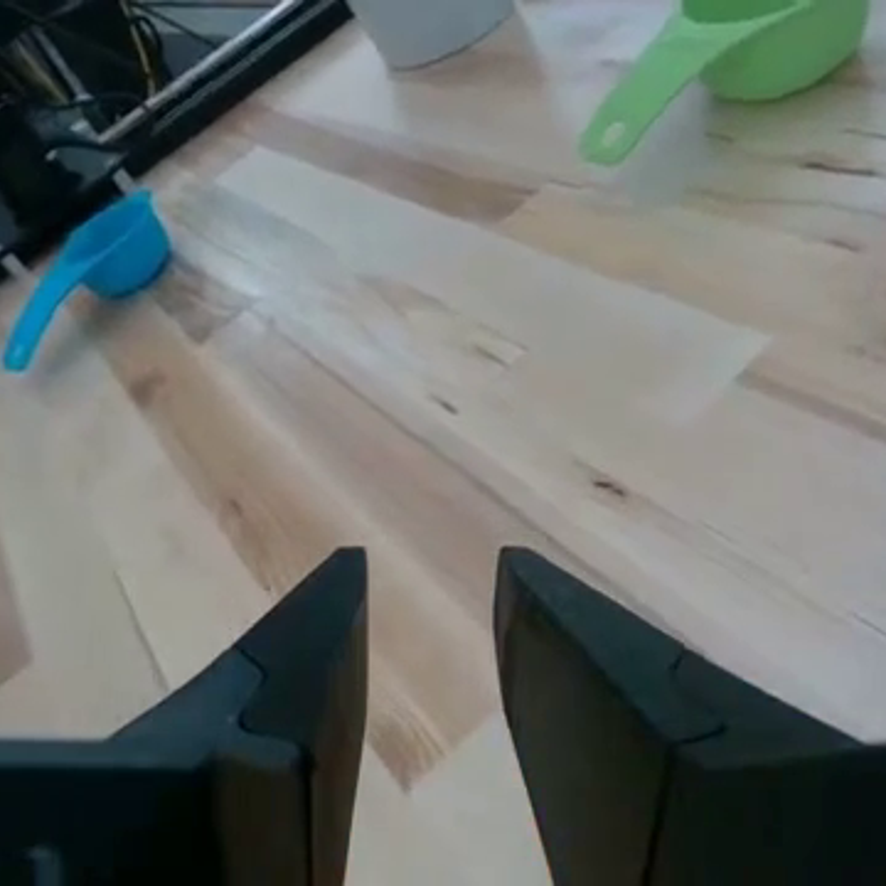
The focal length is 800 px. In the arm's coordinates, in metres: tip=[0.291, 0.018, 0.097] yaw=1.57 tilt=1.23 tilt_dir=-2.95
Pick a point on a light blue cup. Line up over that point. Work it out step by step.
Light blue cup: pixel (116, 249)
Going straight down, the gripper lands at: (648, 855)
Offset right in the image ≈ -0.206 m
Offset up in the image ≈ 0.356 m
Image right, in the arm's axes = (cos(yaw), sin(yaw)) = (cos(1.57), sin(1.57)) = (0.001, 1.000)
Image up, in the arm's axes = (-sin(yaw), cos(yaw)) = (-1.000, 0.001)
Move = offset right * image right + offset up * image up = -0.206 * (0.001, 1.000) + 0.356 * (-1.000, 0.001) = (-0.356, -0.206) m
New position = tip + move = (0.291, 0.018) + (-0.356, -0.206) = (-0.065, -0.188) m
Length of the move = sqrt((-0.356)^2 + (-0.206)^2) = 0.411 m
Already lined up (within 0.02 m)? 0.411 >= 0.02, so no
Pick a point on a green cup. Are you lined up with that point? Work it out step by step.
Green cup: pixel (761, 47)
Going straight down, the gripper lands at: (648, 855)
Offset right in the image ≈ 0.124 m
Offset up in the image ≈ 0.266 m
Image right, in the arm's axes = (cos(yaw), sin(yaw)) = (cos(1.57), sin(1.57)) = (0.001, 1.000)
Image up, in the arm's axes = (-sin(yaw), cos(yaw)) = (-1.000, 0.001)
Move = offset right * image right + offset up * image up = 0.124 * (0.001, 1.000) + 0.266 * (-1.000, 0.001) = (-0.266, 0.124) m
New position = tip + move = (0.291, 0.018) + (-0.266, 0.124) = (0.025, 0.142) m
Length of the move = sqrt((-0.266)^2 + 0.124^2) = 0.293 m
Lined up (within 0.02 m)? 0.293 >= 0.02, so no
